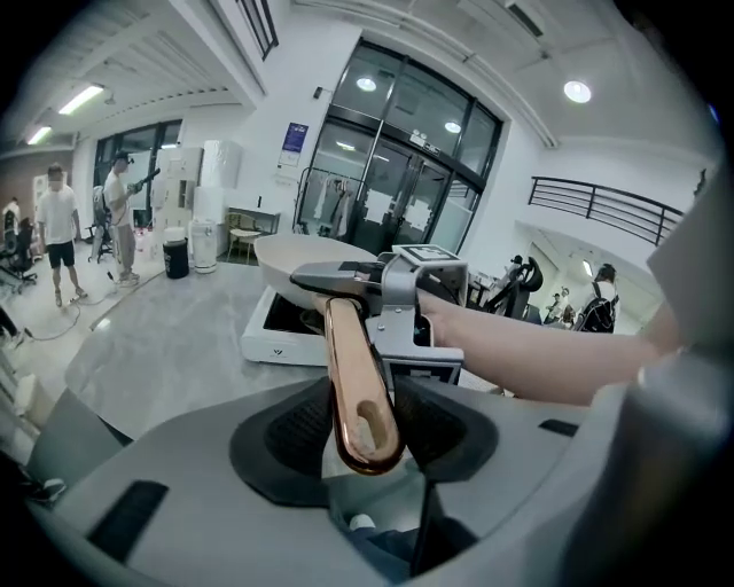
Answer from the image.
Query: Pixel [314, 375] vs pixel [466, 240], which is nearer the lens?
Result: pixel [314, 375]
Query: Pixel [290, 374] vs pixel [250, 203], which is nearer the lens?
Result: pixel [290, 374]
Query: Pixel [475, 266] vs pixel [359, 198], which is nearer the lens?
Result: pixel [359, 198]
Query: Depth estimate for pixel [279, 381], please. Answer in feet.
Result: 0.9
